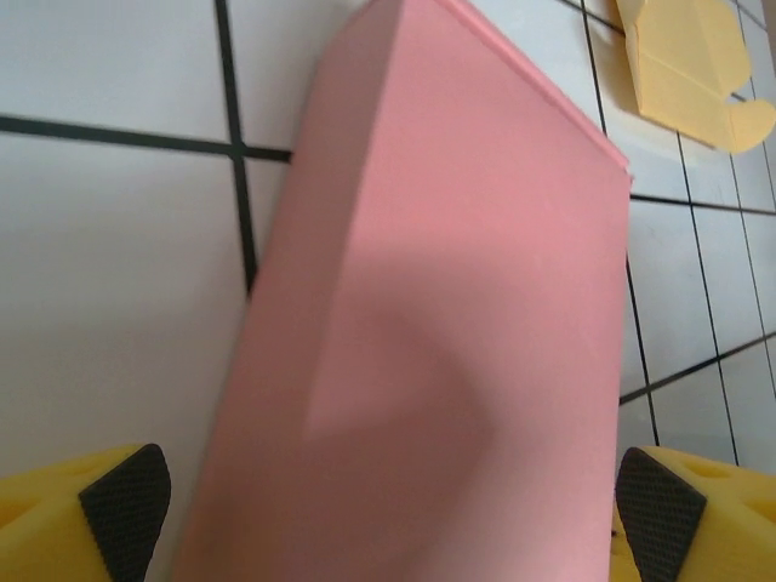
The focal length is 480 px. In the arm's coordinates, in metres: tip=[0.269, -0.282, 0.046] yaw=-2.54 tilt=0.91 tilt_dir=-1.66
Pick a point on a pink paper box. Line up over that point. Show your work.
Pink paper box: at (416, 421)
Going straight down, the gripper lands at: (392, 468)
Offset right in the picture: about 0.003 m
Offset up in the picture: about 0.009 m
Picture right, in the arm's axes = (cos(yaw), sin(yaw)) = (cos(-2.54), sin(-2.54)) = (-0.824, -0.566)
Picture up, in the arm's axes = (-sin(yaw), cos(yaw)) = (0.566, -0.824)
Move = offset right * picture right + offset up * picture up = 0.003 * (-0.824, -0.566) + 0.009 * (0.566, -0.824) = (0.003, -0.009) m
Goal = tip + move = (0.269, -0.282) + (0.003, -0.009) = (0.272, -0.291) m
Length of the move = sqrt(0.003^2 + (-0.009)^2) = 0.009 m
Lined up before moving (within 0.02 m)? 0.009 < 0.02, so yes
